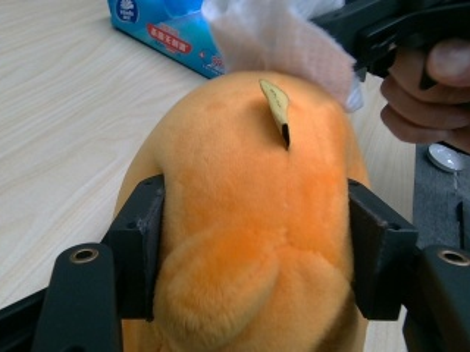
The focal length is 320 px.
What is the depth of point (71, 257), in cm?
6.4
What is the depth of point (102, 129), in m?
0.26
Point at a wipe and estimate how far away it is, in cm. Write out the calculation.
Pixel: (268, 38)
Edge pixels: (222, 55), (350, 55)
Apparent span = 350 − 222 = 128 px
Actual span ≈ 4.8 cm
Depth = focal length × actual span / apparent span = 320 × 4.8 / 128 = 12.0 cm
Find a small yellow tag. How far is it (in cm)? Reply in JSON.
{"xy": [276, 106], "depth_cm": 7.9}
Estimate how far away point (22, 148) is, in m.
0.23
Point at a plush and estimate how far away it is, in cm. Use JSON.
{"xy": [254, 295], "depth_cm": 6.7}
